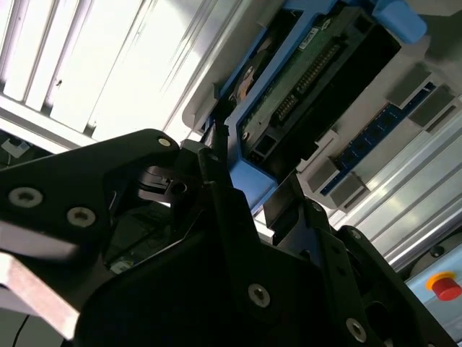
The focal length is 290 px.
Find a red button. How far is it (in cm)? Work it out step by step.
Pixel: (446, 289)
Edges: (437, 296), (456, 282)
Size in the image = √((456 − 437)² + (296 − 282)²) = 24 px
Actual size ≈ 2.7 cm
Distance = focal length × actual size / size in the image = 290 × 2.7 / 24 = 32.6 cm
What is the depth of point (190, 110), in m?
0.265
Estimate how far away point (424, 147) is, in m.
0.304
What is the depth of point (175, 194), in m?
0.108
